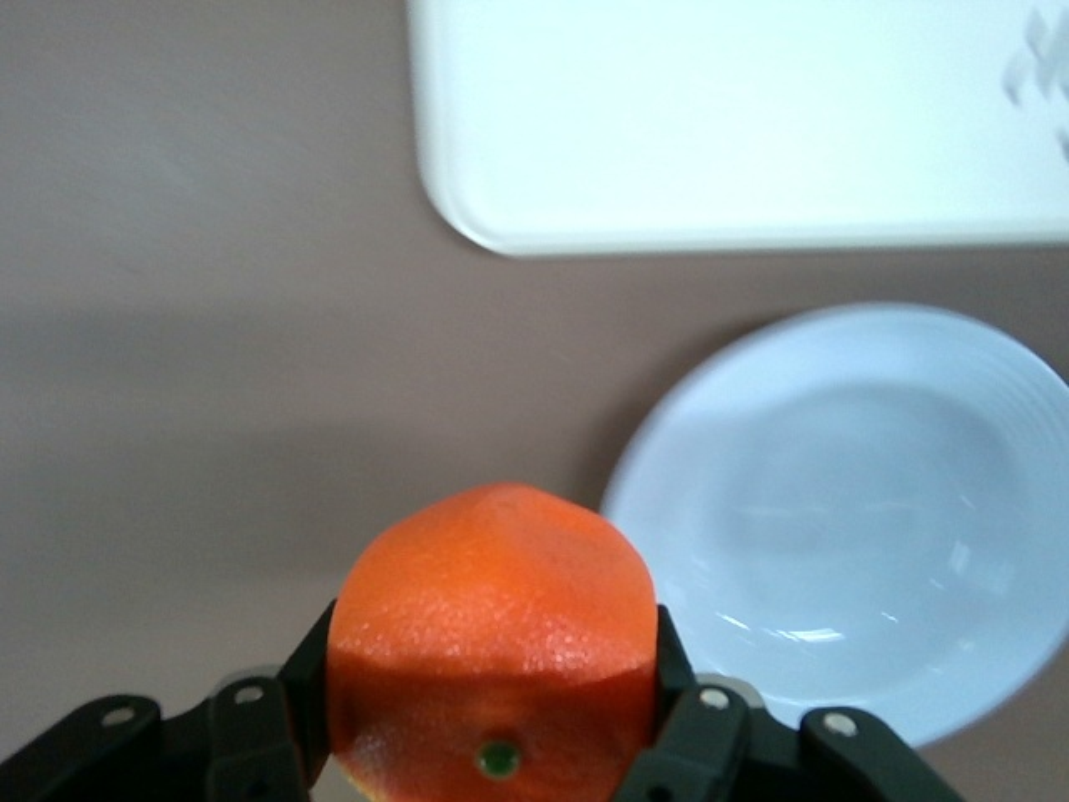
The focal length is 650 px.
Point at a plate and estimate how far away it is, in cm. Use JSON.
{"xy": [841, 500], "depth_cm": 29.8}
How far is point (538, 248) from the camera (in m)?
0.270
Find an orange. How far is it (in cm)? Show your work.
Location: (491, 644)
Endpoints: (328, 643), (655, 643)
Size in pixels = 655 - 328 = 327 px
True size ~ 6.5 cm
Distance = focal length * true size / size in pixels = 650 * 6.5 / 327 = 12.9 cm
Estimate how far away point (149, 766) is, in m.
0.101
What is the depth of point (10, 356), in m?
0.283
